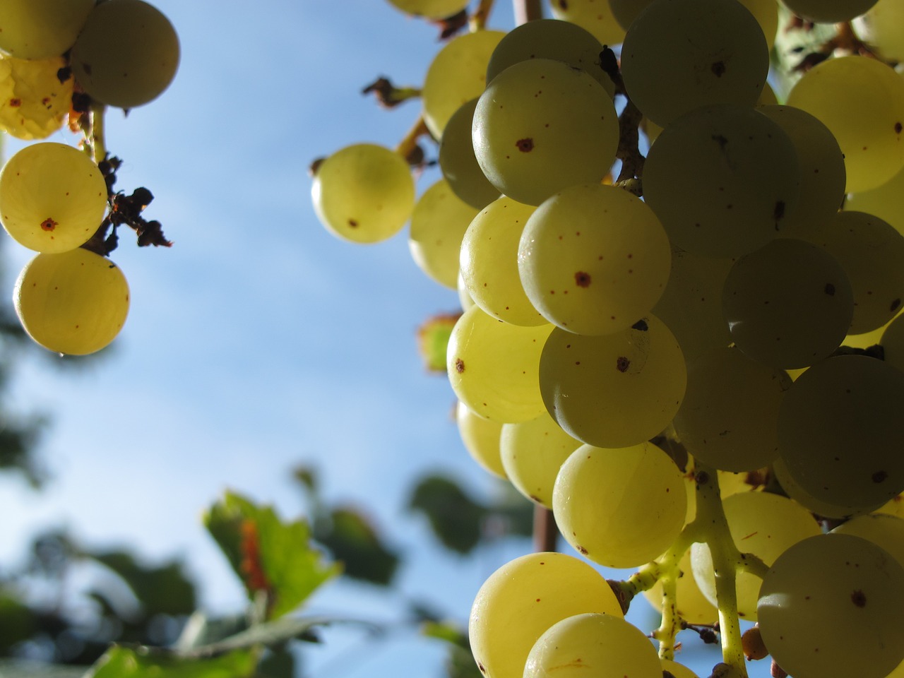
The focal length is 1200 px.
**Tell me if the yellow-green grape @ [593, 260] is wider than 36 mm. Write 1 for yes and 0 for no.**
0

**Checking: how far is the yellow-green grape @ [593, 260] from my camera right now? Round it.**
Around 12 cm.

